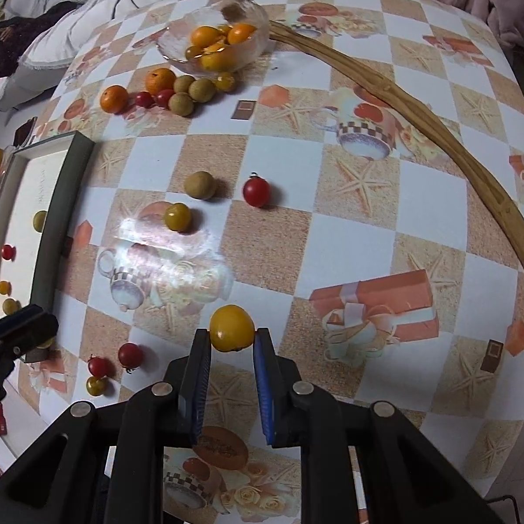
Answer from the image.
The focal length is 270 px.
> Which side edge of the image is the tray seen at column 43, row 177 close to, right or left? Return JSON.
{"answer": "left"}
> If you cut the photo in half but wanted to keep the part of the tray seen at column 43, row 177, which half would you throw away, right or left? Return JSON.
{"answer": "right"}
> If a function returns true when its first argument is nearer the camera, does `check(the red cherry tomato seen at column 257, row 189, the yellow tomato seen at column 233, row 329)` return true? Return JSON.
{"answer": "no"}
